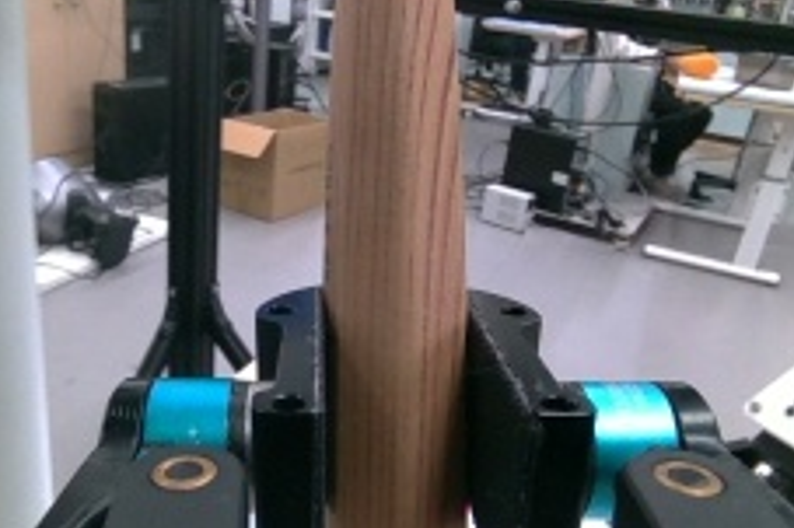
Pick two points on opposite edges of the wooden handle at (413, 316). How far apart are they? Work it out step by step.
Actual size ≈ 1.7 cm
Edge pixels: (330, 316), (463, 316)
Size in the image = 463 - 330 = 133 px
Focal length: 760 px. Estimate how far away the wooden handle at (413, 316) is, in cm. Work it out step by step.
Depth = focal length · actual size / size in the image = 760 · 1.7 / 133 = 9.7 cm
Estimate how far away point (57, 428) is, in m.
1.730
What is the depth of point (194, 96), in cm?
143.2
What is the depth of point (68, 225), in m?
2.533
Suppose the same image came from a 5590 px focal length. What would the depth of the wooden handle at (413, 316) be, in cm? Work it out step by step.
Depth = focal length · actual size / size in the image = 5590 · 1.7 / 133 = 71.5 cm
